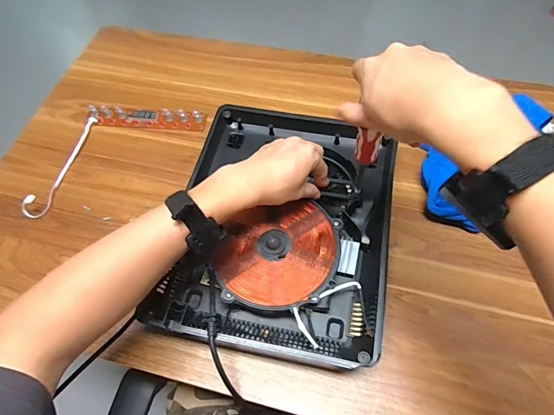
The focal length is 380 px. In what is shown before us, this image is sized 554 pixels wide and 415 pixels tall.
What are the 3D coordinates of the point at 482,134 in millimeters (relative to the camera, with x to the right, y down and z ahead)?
(130, -46, 238)

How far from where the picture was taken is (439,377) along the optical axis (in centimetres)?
42.1

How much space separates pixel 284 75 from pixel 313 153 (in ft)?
1.061

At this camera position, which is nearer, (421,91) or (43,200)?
(421,91)

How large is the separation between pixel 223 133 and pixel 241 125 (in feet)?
0.099

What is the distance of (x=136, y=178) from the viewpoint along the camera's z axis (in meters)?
0.605

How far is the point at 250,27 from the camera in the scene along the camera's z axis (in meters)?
2.317

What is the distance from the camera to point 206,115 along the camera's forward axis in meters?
0.647

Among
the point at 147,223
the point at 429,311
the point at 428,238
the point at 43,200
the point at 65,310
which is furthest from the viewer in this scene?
the point at 43,200

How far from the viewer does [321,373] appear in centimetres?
43.6

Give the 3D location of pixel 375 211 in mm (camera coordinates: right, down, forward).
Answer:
(134, 6, 513)

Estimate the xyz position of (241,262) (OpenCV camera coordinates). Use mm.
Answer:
(-43, 67, 457)

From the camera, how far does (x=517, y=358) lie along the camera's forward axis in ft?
1.427

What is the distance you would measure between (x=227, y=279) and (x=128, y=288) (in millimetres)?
132

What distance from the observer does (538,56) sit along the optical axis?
2.171 meters

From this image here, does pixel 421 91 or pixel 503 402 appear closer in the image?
pixel 421 91

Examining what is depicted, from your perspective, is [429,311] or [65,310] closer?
[65,310]

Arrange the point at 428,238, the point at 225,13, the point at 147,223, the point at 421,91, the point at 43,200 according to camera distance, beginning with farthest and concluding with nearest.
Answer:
the point at 225,13 > the point at 43,200 > the point at 428,238 > the point at 147,223 > the point at 421,91

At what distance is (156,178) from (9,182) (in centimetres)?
22.2

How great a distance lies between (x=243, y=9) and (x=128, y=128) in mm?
1953

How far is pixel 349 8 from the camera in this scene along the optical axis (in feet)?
6.792

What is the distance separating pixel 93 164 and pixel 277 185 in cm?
35.9

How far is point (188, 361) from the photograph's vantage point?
1.488 ft
